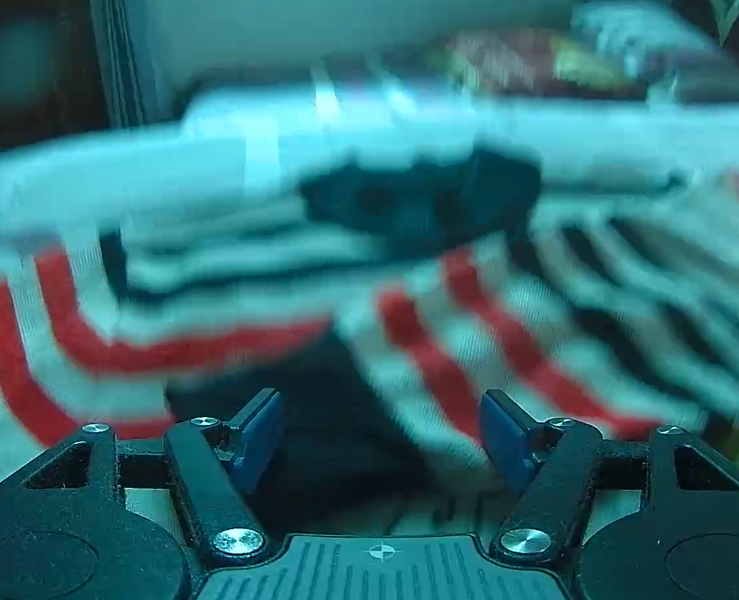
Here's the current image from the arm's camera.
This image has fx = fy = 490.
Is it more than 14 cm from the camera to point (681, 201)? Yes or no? yes
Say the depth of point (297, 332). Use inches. 8.2 in
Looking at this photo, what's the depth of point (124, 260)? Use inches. 9.5 in
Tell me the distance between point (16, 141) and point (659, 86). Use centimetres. 234.9 cm
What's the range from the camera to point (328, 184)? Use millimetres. 294 mm
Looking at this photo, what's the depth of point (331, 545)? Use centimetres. 6.4 cm
